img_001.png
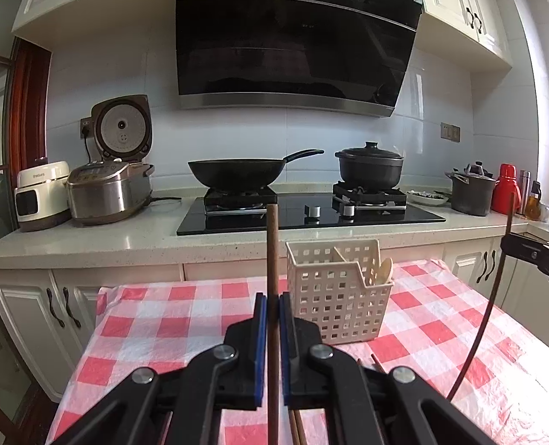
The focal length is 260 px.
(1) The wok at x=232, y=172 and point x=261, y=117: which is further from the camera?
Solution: point x=261, y=117
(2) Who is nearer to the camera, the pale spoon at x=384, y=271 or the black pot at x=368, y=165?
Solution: the pale spoon
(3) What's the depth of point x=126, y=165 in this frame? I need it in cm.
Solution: 69.0 centimetres
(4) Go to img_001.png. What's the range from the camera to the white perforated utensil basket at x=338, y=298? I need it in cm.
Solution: 33.9 centimetres
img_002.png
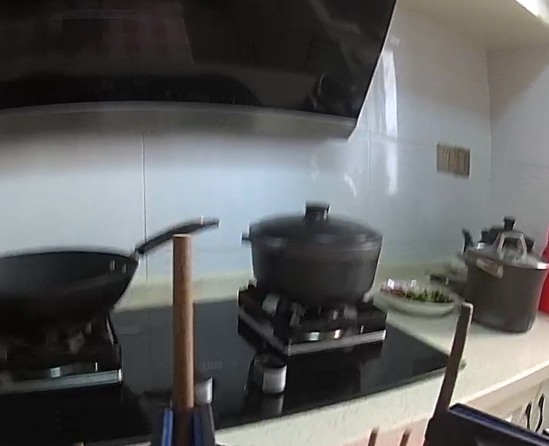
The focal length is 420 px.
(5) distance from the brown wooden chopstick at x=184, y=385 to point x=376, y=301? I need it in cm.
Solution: 88.9 centimetres
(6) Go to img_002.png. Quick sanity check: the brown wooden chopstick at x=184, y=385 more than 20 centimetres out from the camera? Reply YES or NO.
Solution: NO
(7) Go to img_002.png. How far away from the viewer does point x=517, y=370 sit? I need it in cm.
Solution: 63.7 centimetres
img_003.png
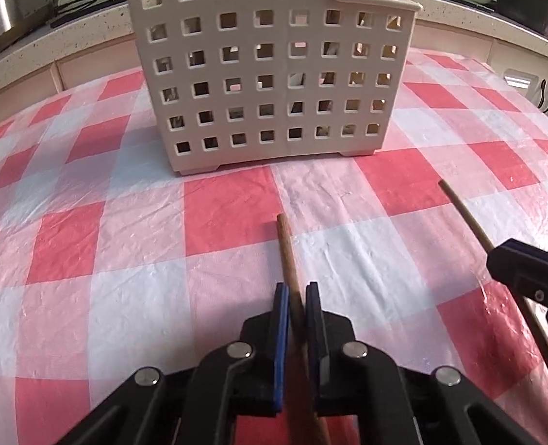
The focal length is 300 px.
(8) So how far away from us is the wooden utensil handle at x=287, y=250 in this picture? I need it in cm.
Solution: 14.6 centimetres
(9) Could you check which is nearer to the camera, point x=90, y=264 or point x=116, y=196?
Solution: point x=90, y=264
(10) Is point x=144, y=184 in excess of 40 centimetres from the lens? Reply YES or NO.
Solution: NO
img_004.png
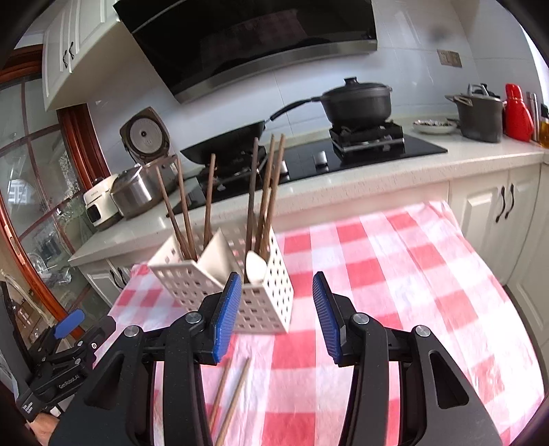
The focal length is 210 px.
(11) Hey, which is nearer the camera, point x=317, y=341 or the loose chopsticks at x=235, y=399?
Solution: the loose chopsticks at x=235, y=399
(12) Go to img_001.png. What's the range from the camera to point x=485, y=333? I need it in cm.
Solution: 33.6 centimetres
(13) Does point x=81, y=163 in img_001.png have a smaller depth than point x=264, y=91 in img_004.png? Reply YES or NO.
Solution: NO
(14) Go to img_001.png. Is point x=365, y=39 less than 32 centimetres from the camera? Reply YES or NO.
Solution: NO
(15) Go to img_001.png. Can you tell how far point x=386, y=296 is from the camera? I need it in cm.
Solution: 34.5 centimetres
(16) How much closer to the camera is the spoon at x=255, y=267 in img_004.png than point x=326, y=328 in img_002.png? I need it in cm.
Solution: 47.0 centimetres
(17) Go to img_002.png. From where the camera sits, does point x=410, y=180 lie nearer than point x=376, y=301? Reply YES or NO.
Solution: NO
